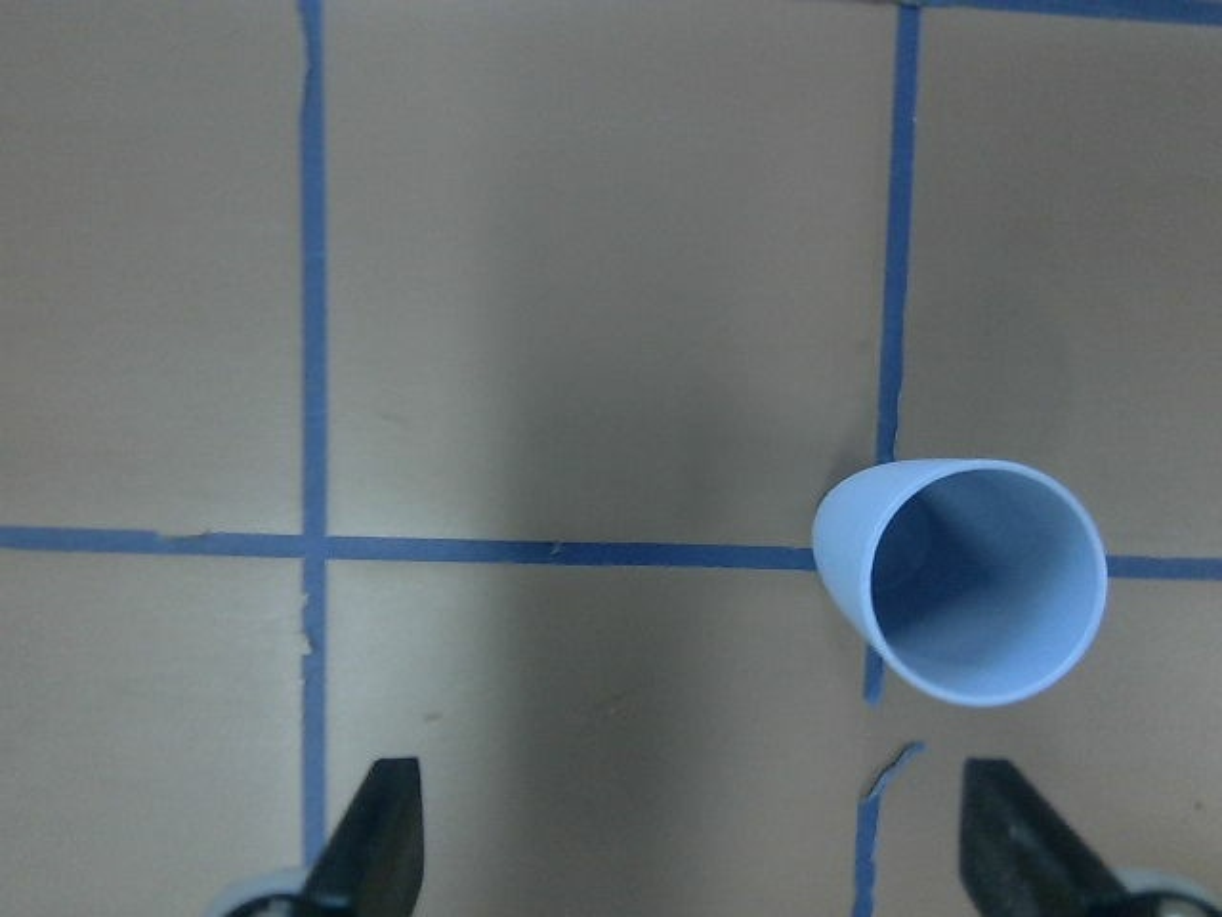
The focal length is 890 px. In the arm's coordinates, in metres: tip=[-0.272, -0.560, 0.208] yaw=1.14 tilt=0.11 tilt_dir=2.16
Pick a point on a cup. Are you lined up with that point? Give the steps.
Cup: pixel (965, 564)
Spot straight below the gripper: (621, 588)
Error right in the picture ≈ 0.139 m
Error up in the picture ≈ 0.009 m
Picture right, in the arm's axes = (cos(yaw), sin(yaw)) = (cos(1.14), sin(1.14)) = (0.418, 0.909)
Picture up, in the arm's axes = (-sin(yaw), cos(yaw)) = (-0.909, 0.418)
Move = error right × picture right + error up × picture up = 0.139 × (0.418, 0.909) + 0.009 × (-0.909, 0.418) = (0.050, 0.130) m
Target = tip + move = (-0.272, -0.560) + (0.050, 0.130) = (-0.222, -0.430) m
Length of the move = √(0.050² + 0.130²) = 0.139 m
Lined up (within 0.02 m)? 0.139 ≥ 0.02, so no
